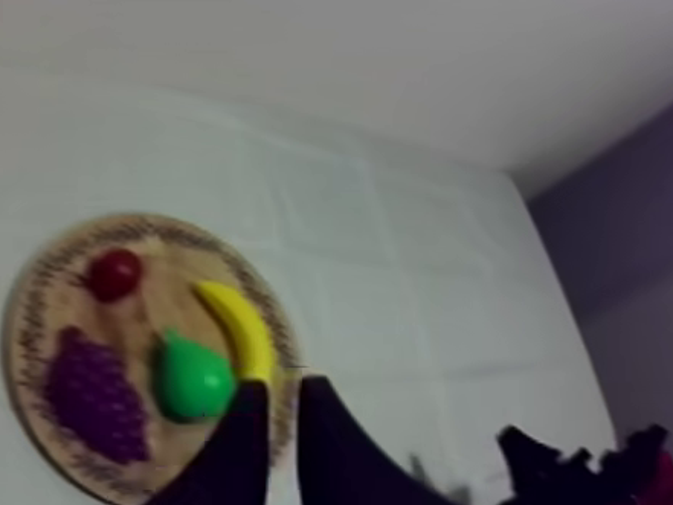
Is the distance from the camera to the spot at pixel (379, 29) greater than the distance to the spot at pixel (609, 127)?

nope

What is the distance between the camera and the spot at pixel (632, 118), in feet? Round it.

Somewhere near 4 feet.

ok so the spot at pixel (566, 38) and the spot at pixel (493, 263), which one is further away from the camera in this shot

My answer is the spot at pixel (493, 263).

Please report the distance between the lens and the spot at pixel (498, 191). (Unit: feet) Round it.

Somewhere near 4 feet.

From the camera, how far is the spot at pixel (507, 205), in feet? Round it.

It's roughly 4 feet from the lens.

